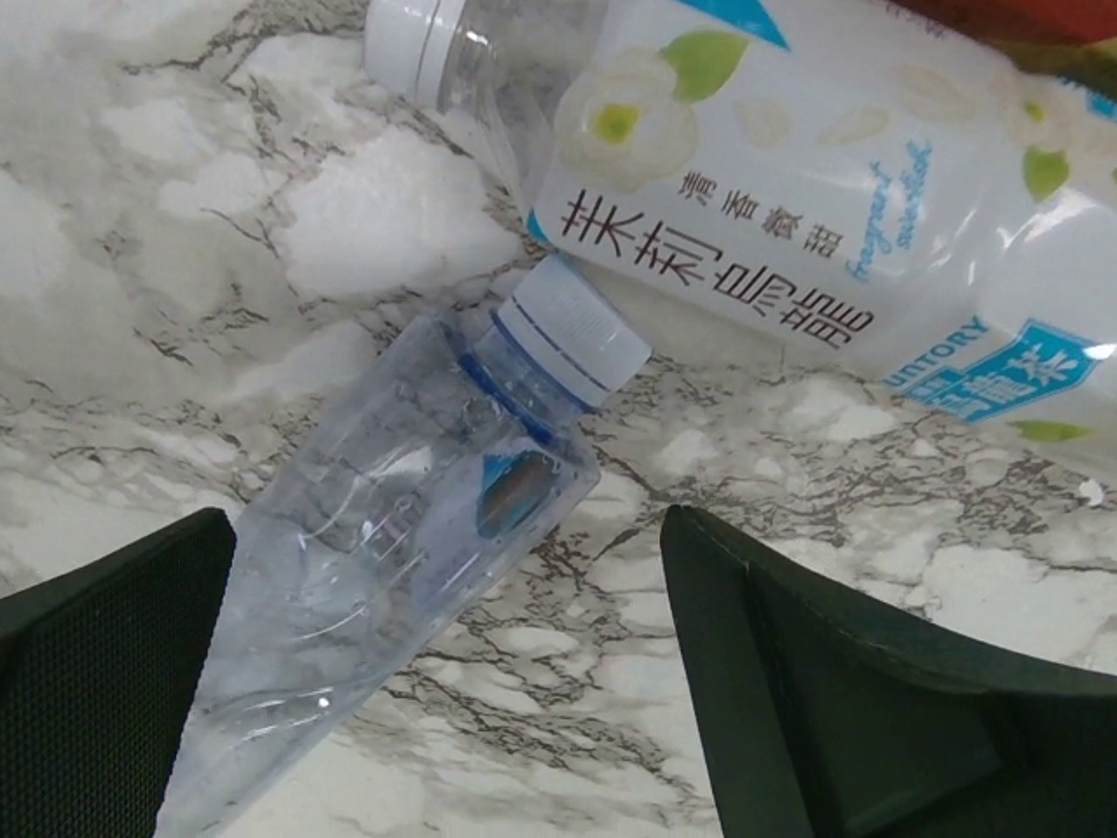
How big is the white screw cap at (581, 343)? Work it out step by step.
Physical span ≈ 3.0 cm
Edges: (521, 283), (622, 384)
Span in the image = √((622 − 521)² + (384 − 283)²) = 143 px
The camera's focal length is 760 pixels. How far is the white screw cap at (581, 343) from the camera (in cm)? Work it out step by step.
Depth = focal length × physical span / span in the image = 760 × 3.0 / 143 = 15.9 cm
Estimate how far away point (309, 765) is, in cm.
24.7
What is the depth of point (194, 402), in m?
0.21
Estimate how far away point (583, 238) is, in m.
0.14
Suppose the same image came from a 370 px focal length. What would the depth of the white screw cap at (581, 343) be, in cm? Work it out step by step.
Depth = focal length × physical span / span in the image = 370 × 3.0 / 143 = 7.8 cm
